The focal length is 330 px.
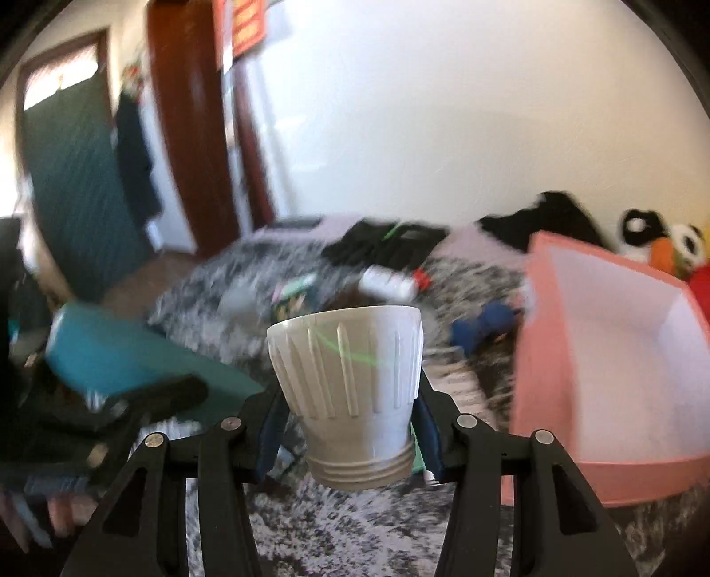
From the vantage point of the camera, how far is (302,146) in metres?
0.838

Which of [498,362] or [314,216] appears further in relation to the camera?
[314,216]

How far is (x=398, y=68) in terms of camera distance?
559 mm

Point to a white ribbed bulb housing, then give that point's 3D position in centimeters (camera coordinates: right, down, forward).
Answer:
[349,382], at (-0.2, 1.9, 7.4)

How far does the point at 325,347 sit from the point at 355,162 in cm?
82.3

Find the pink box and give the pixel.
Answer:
[590,475]

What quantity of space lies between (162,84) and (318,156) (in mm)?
1233

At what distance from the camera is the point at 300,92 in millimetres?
721

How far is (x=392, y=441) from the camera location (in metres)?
0.077

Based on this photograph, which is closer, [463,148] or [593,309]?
[593,309]

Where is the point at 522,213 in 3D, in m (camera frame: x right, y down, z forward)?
(0.380, -0.213, 0.610)

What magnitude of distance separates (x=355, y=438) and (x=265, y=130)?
3.459ft

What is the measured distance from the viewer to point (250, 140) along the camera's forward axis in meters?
0.875

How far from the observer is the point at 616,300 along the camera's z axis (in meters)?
0.343

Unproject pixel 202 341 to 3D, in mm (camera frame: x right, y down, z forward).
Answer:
(-252, 58, 448)

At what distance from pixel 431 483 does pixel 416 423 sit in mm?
221

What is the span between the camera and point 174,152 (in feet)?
4.344

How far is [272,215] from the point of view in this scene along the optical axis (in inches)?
41.86

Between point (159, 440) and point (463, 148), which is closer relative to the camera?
point (159, 440)
